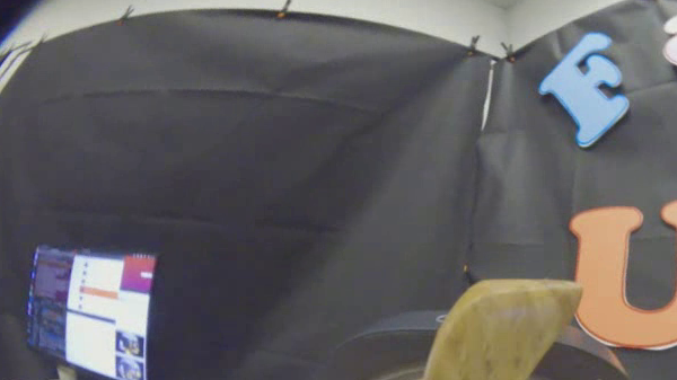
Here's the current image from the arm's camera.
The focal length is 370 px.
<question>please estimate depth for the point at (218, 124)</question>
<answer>122.7 centimetres</answer>
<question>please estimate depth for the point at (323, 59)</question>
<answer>123.8 centimetres</answer>
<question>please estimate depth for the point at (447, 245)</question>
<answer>98.1 centimetres</answer>
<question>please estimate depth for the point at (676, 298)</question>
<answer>40.9 centimetres</answer>
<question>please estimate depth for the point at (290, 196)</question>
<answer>111.1 centimetres</answer>
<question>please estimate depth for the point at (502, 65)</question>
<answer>115.8 centimetres</answer>
